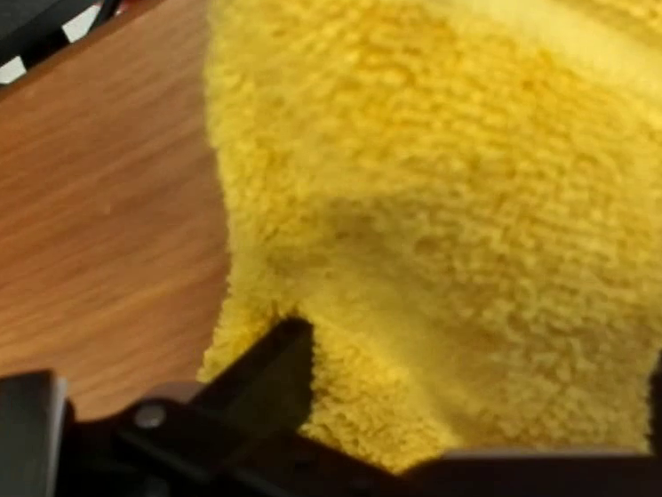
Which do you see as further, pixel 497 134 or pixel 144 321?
pixel 144 321

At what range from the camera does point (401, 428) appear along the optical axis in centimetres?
15.5

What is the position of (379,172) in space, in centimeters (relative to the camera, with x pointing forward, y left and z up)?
(13.8, -1.0, 1.6)

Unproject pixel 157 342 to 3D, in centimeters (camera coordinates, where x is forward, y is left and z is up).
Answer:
(18.5, 4.8, -2.6)

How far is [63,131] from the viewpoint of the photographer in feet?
0.578

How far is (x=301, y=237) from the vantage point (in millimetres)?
150

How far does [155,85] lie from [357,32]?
0.196 feet

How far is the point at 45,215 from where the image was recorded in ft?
0.604

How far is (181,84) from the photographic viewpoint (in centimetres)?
16.6

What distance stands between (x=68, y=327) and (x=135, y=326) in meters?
0.021

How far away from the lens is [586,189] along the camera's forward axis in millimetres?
134

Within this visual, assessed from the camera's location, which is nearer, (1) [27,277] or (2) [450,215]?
(2) [450,215]

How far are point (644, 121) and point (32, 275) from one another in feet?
0.540

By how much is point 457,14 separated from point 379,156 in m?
0.035

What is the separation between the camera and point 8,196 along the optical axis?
0.607 feet

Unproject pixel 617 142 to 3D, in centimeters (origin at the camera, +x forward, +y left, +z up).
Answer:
(13.6, -6.1, 2.2)

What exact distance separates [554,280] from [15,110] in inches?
5.70

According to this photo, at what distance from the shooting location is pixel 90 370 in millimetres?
192

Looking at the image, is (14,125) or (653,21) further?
(14,125)

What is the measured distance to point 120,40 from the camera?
0.165 meters
